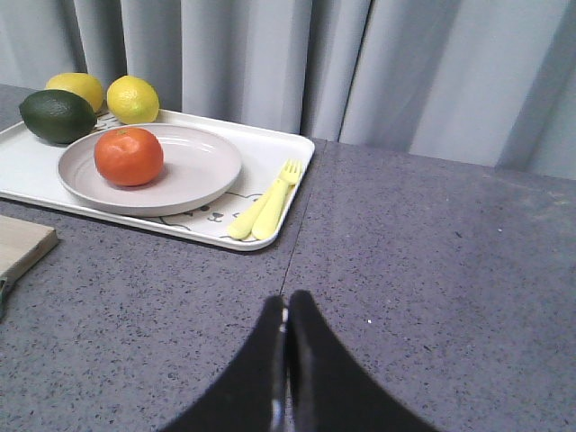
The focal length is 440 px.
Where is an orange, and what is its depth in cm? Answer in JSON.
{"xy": [129, 155], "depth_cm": 46.1}
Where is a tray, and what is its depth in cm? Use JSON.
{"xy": [29, 173], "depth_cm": 50.6}
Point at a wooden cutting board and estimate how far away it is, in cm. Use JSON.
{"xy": [24, 240], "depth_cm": 38.7}
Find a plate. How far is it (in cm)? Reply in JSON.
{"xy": [202, 164], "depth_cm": 55.7}
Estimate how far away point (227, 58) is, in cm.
65.7
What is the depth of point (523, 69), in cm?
56.9
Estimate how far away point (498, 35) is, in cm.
56.5
